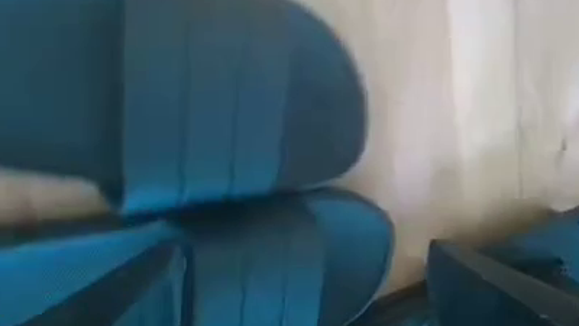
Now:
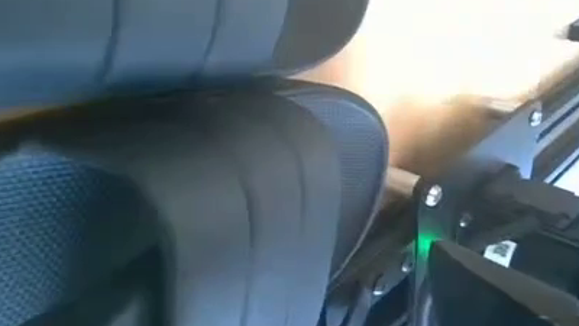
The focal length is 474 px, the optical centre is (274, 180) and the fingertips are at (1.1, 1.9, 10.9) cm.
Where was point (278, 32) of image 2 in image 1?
[277, 165]
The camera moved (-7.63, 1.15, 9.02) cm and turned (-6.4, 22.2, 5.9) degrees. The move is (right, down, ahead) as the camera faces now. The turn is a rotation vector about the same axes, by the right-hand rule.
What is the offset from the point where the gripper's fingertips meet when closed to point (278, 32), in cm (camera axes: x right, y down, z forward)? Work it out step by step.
Match in image 1: (277, 165)
Lens distortion: small
With the camera's turn undone = (277, 165) rotated by (6.4, -22.2, -5.9) degrees = (78, 118)
Shift in x = 78 − 278 = -200 px
Pixels from centre = 78 − 274 = -196 px
Depth = (focal length × move right − pixels from centre × move ahead) ÷ shift = (474 × (-7.63) − (-196) × 9.02) ÷ (-200) = (-3616.62 − (-1767.92)) ÷ (-200) = -1848.7 ÷ (-200) = 9.2 cm
Right of the camera = (x − centre x) × depth ÷ focal length = (278 − 274) × 9.2 ÷ 474 = 0.1 cm
Down from the camera = (y − centre y) × depth ÷ focal length = (32 − 180) × 9.2 ÷ 474 = -2.9 cm
Offset = (right, down, depth) − fingertips = (0.1, -2.9, 9.2) − (1.1, 1.9, 10.9) = (-1.0, -4.8, -1.7) cm
Between the fingers? no
